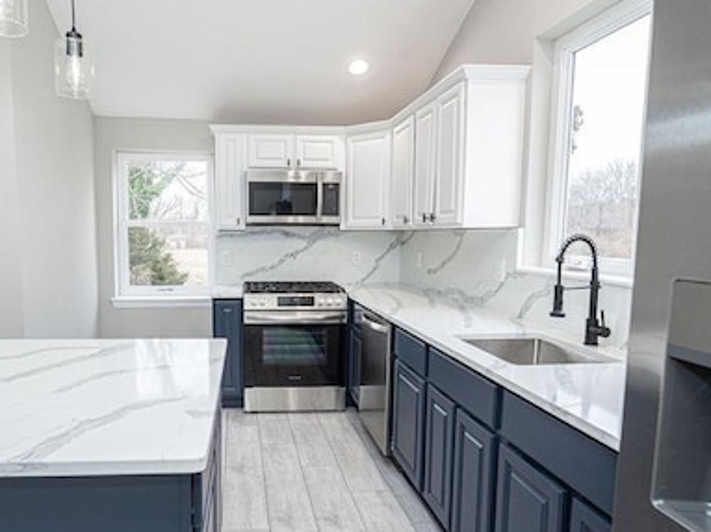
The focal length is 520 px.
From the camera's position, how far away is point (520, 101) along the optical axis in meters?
2.85

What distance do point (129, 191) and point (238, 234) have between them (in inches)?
41.2

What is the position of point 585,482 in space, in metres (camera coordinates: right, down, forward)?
(0.55, 0.54, 1.34)

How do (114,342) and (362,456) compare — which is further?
(362,456)

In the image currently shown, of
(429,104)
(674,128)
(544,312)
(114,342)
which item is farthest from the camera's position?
(429,104)

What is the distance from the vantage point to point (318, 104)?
14.3 feet

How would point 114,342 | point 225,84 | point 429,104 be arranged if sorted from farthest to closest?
point 225,84 > point 429,104 > point 114,342

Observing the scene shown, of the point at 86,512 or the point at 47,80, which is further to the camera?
the point at 47,80

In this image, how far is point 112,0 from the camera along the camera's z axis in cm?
320

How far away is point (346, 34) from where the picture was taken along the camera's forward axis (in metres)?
3.74

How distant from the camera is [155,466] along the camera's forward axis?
965 millimetres

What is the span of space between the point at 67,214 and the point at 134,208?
1.03 metres

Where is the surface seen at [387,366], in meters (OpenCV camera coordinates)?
(0.16, 0.57, 2.94)

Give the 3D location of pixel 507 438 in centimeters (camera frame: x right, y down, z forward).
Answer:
(47, 56, 173)

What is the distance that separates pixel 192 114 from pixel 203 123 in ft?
0.45

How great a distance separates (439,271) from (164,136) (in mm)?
2536

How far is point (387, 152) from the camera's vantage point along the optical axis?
12.8 ft

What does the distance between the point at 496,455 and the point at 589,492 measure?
50 cm

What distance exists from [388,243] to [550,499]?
3275mm

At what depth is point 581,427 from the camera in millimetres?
1320

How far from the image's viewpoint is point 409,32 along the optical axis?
377 cm

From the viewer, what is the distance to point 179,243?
14.6 ft
